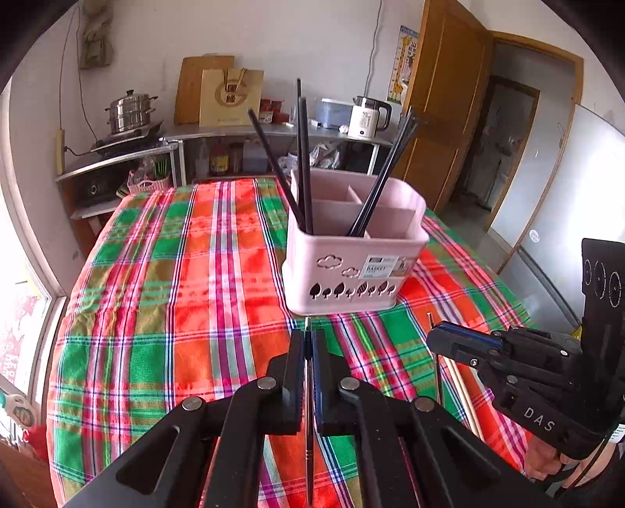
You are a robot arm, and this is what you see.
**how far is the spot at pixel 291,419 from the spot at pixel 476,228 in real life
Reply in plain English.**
The distance is about 311.5 cm.

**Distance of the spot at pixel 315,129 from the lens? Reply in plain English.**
I'd estimate 113.8 cm.

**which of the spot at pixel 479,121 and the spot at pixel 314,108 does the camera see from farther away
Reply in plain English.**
The spot at pixel 479,121 is farther.

